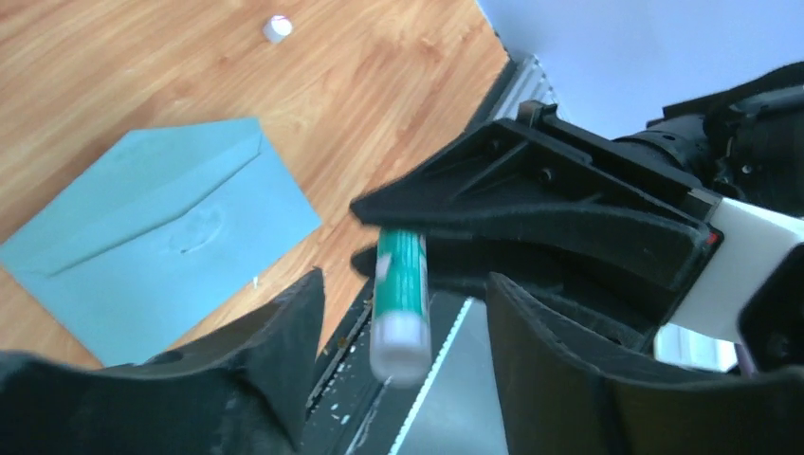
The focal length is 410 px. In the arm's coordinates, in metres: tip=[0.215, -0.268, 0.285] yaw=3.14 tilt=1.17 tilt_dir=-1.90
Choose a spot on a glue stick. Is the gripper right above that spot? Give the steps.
Glue stick: pixel (400, 355)
Where the gripper would land: (405, 279)
Offset right in the picture ≈ -0.016 m
Offset up in the picture ≈ -0.023 m
Picture right, in the arm's axes = (cos(yaw), sin(yaw)) = (cos(3.14), sin(3.14)) = (-1.000, 0.002)
Picture up, in the arm's axes = (-sin(yaw), cos(yaw)) = (-0.002, -1.000)
Move = offset right × picture right + offset up × picture up = -0.016 × (-1.000, 0.002) + (-0.023) × (-0.002, -1.000) = (0.016, 0.023) m
New position = tip + move = (0.215, -0.268) + (0.016, 0.023) = (0.231, -0.245) m
Distance to move = √(0.016² + 0.023²) = 0.028 m
Lined up (within 0.02 m)? 0.028 ≥ 0.02, so no
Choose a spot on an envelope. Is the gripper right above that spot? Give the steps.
Envelope: pixel (182, 213)
Where the gripper would land: (405, 279)
Offset right in the picture ≈ -0.034 m
Offset up in the picture ≈ 0.064 m
Picture right, in the arm's axes = (cos(yaw), sin(yaw)) = (cos(3.14), sin(3.14)) = (-1.000, 0.002)
Picture up, in the arm's axes = (-sin(yaw), cos(yaw)) = (-0.002, -1.000)
Move = offset right × picture right + offset up × picture up = -0.034 × (-1.000, 0.002) + 0.064 × (-0.002, -1.000) = (0.034, -0.064) m
New position = tip + move = (0.215, -0.268) + (0.034, -0.064) = (0.249, -0.332) m
Distance to move = √(0.034² + (-0.064)²) = 0.072 m
Lined up (within 0.02 m)? 0.072 ≥ 0.02, so no
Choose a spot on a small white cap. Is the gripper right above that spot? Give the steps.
Small white cap: pixel (277, 28)
Where the gripper would land: (405, 279)
Offset right in the picture ≈ 0.028 m (measured parallel to the ground, though from here the point appears left of the landing spot)
Offset up in the picture ≈ 0.255 m
Picture right, in the arm's axes = (cos(yaw), sin(yaw)) = (cos(3.14), sin(3.14)) = (-1.000, 0.002)
Picture up, in the arm's axes = (-sin(yaw), cos(yaw)) = (-0.002, -1.000)
Move = offset right × picture right + offset up × picture up = 0.028 × (-1.000, 0.002) + 0.255 × (-0.002, -1.000) = (-0.029, -0.255) m
New position = tip + move = (0.215, -0.268) + (-0.029, -0.255) = (0.186, -0.523) m
Distance to move = √((-0.029)² + (-0.255)²) = 0.257 m
Lined up (within 0.02 m)? 0.257 ≥ 0.02, so no
